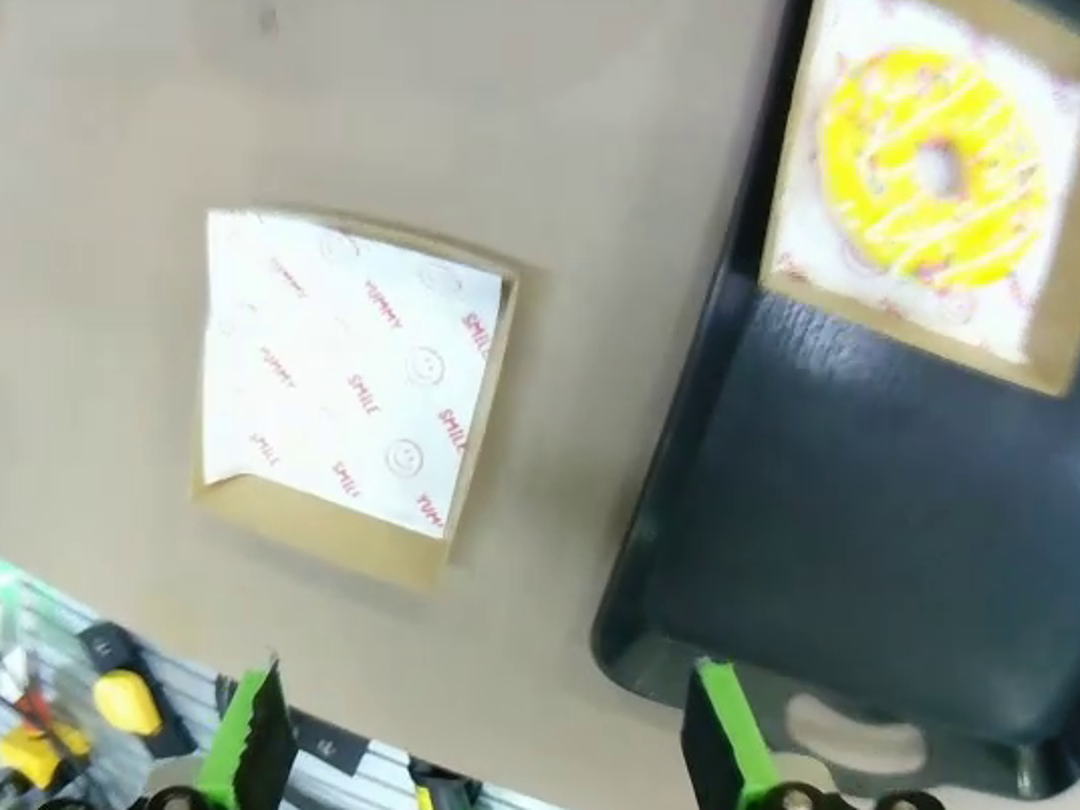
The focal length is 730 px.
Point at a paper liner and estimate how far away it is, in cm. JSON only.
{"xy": [355, 397], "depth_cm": 33.0}
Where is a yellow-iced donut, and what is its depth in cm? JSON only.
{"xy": [933, 166], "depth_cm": 20.4}
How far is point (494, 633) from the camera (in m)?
0.35
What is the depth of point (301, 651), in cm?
38.5
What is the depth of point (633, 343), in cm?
29.0
